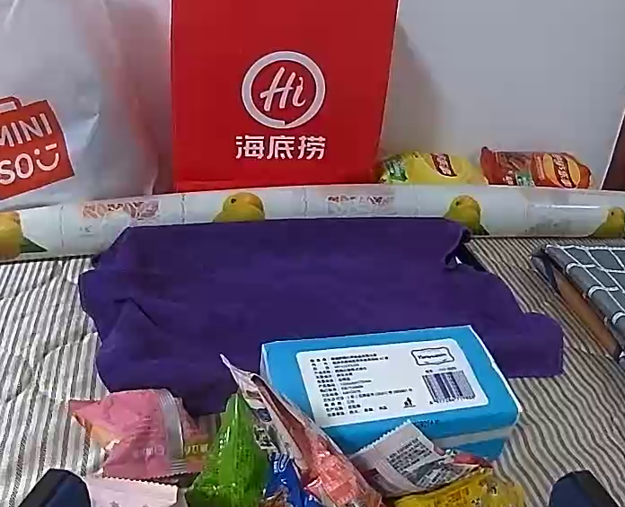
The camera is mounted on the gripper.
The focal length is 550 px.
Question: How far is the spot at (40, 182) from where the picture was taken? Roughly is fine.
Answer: Close to 50 cm.

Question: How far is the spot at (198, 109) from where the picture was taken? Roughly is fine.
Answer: Close to 54 cm.

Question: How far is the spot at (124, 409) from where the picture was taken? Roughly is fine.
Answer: Close to 32 cm.

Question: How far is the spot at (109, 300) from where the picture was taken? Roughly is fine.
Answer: Close to 42 cm.

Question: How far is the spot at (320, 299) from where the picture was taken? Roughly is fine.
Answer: Close to 50 cm.

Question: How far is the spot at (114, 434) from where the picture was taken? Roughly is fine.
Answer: Close to 32 cm.

